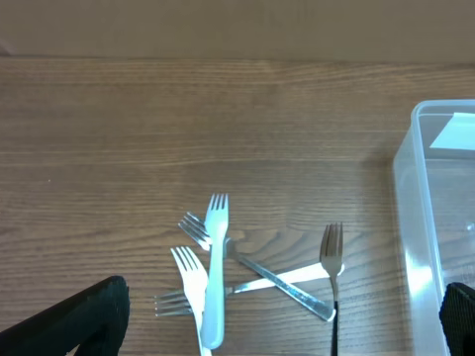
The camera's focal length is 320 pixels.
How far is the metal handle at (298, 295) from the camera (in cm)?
32.9
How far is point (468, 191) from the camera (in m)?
0.387
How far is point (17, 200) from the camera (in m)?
0.371
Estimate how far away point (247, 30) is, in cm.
42.2
